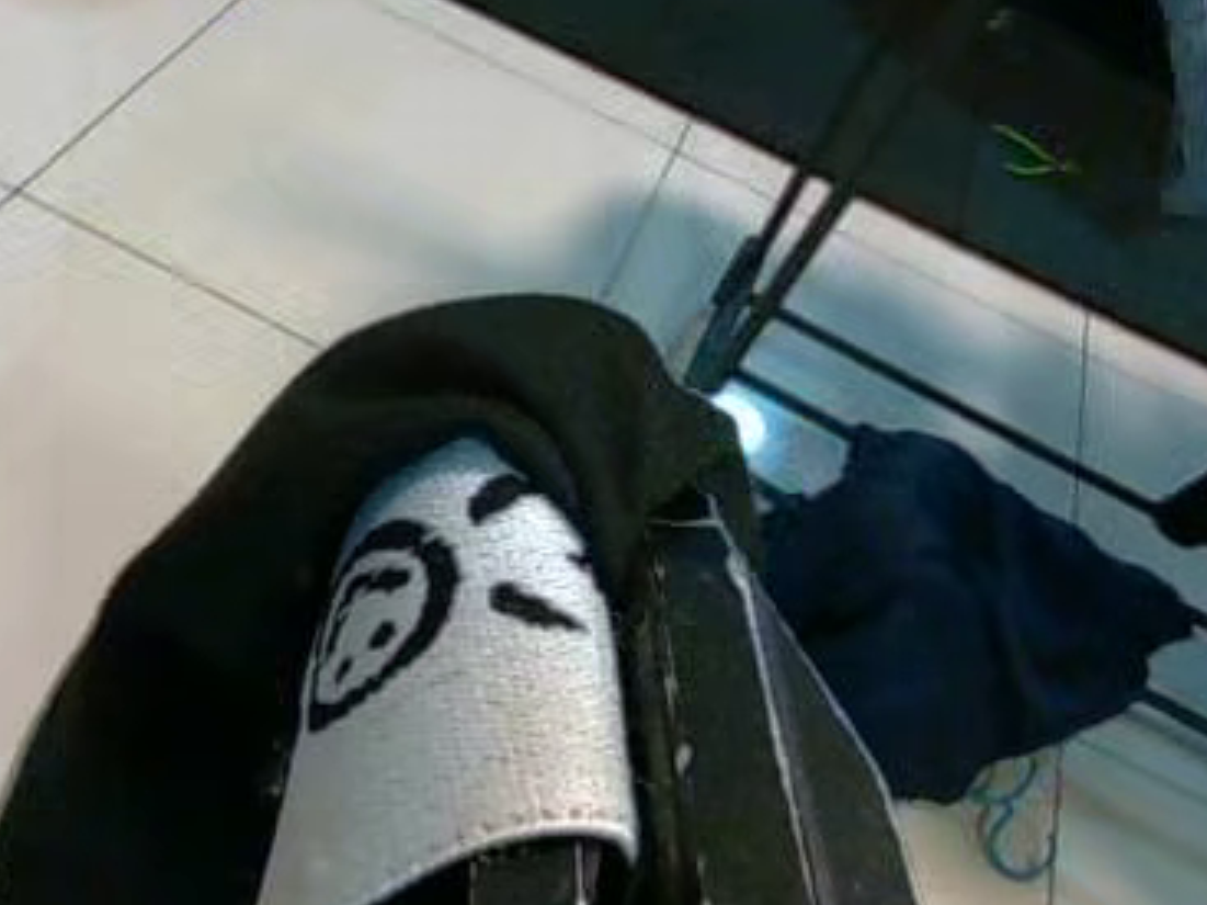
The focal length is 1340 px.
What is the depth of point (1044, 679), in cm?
101.8
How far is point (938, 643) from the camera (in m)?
1.005
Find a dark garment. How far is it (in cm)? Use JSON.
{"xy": [971, 630], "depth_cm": 101.5}
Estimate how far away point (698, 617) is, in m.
0.079
